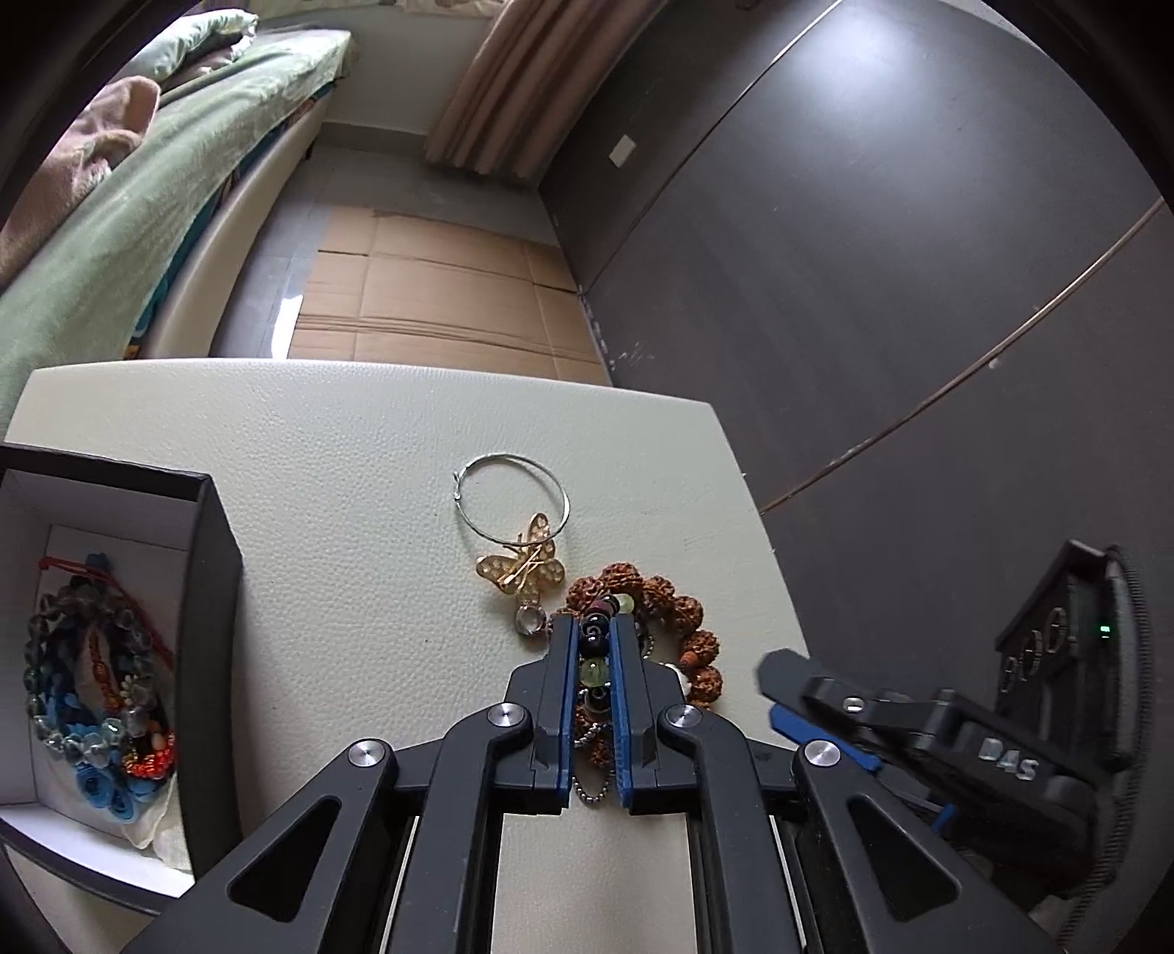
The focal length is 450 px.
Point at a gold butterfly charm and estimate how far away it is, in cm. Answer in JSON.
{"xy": [532, 571], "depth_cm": 18.1}
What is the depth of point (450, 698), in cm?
14.6
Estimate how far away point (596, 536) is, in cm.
21.0
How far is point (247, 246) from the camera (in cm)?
51.9
